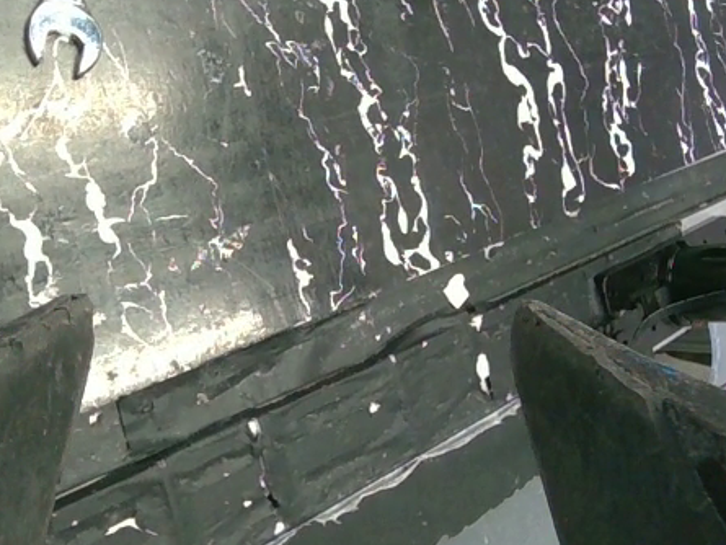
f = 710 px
Input: Are the fingertips left or right of the wrench near column 61, row 18 from this viewpoint?
Output: Right.
Input: Will moving the gripper forward by 40 cm overshoot the wrench near column 61, row 18 at the fingertips?
Output: Yep.
